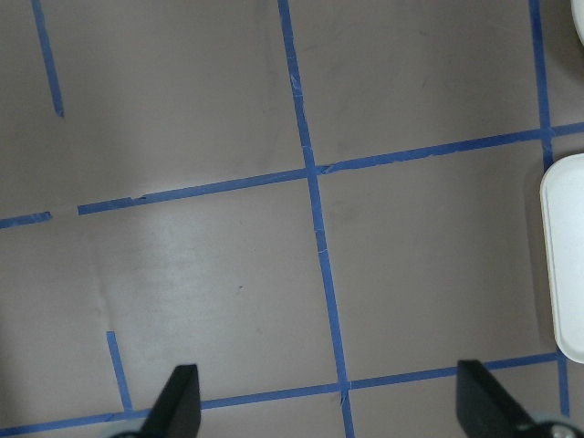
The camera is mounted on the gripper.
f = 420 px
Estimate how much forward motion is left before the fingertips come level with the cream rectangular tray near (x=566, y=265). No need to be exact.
About 0.28 m along the axis.
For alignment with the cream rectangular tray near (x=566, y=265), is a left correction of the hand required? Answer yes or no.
no
